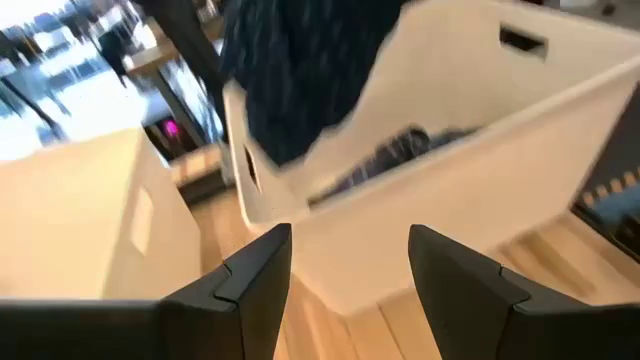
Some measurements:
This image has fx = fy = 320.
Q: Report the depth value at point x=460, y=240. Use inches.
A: Looks like 14.0 inches.
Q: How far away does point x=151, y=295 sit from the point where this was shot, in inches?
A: That's 13.0 inches.
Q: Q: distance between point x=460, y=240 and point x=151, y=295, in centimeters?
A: Just about 33.4 centimeters.
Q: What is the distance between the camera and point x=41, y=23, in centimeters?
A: Roughly 311.2 centimeters from the viewpoint.
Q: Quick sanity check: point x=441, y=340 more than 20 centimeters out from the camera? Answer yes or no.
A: no
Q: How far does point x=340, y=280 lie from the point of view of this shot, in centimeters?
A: Somewhere near 33.3 centimeters.
